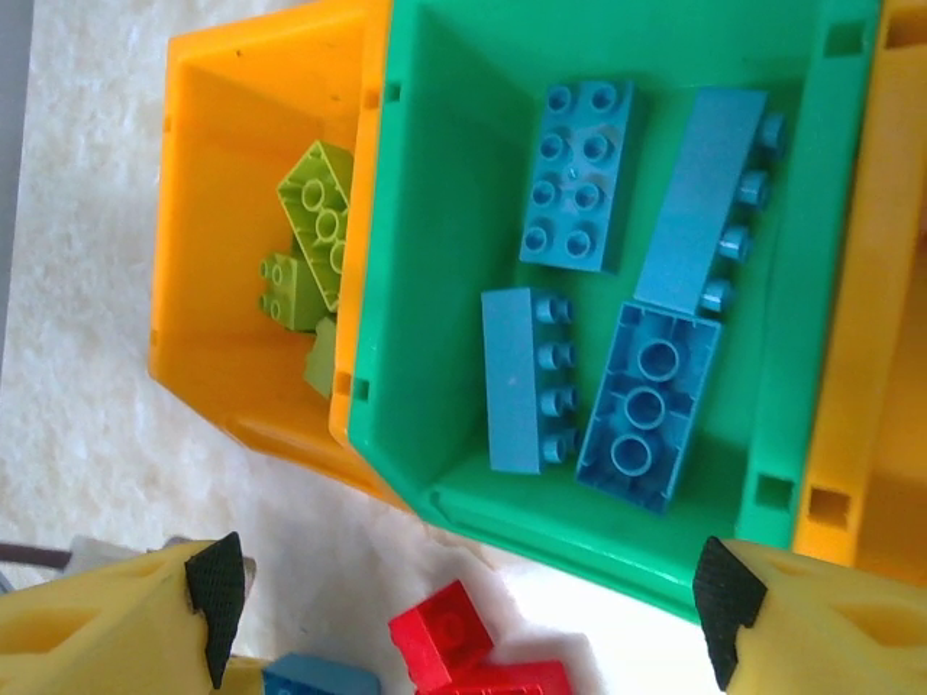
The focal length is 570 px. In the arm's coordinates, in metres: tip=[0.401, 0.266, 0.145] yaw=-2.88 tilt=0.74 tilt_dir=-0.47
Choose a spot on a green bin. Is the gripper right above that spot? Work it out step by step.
Green bin: at (435, 174)
Spot straight below the gripper: (653, 468)
Error right in the picture ≈ -0.055 m
Error up in the picture ≈ 0.093 m
Picture right, in the arm's axes = (cos(yaw), sin(yaw)) = (cos(-2.88), sin(-2.88)) = (-0.966, -0.259)
Picture up, in the arm's axes = (-sin(yaw), cos(yaw)) = (0.259, -0.966)
Move = error right × picture right + error up × picture up = -0.055 × (-0.966, -0.259) + 0.093 × (0.259, -0.966) = (0.077, -0.076) m
Goal = tip + move = (0.401, 0.266) + (0.077, -0.076) = (0.478, 0.190) m
Length of the move = √(0.077² + (-0.076)²) = 0.108 m
Lined up (within 0.02 m)? 0.108 ≥ 0.02, so no
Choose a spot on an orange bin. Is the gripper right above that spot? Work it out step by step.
Orange bin: at (217, 188)
Spot straight below the gripper: (653, 468)
Error right in the picture ≈ -0.174 m
Error up in the picture ≈ 0.110 m
Picture right, in the arm's axes = (cos(yaw), sin(yaw)) = (cos(-2.88), sin(-2.88)) = (-0.966, -0.259)
Picture up, in the arm's axes = (-sin(yaw), cos(yaw)) = (0.259, -0.966)
Move = error right × picture right + error up × picture up = -0.174 × (-0.966, -0.259) + 0.110 × (0.259, -0.966) = (0.197, -0.061) m
Goal = tip + move = (0.401, 0.266) + (0.197, -0.061) = (0.598, 0.205) m
Length of the move = √(0.197² + (-0.061)²) = 0.206 m
Lined up (within 0.02 m)? 0.206 ≥ 0.02, so no
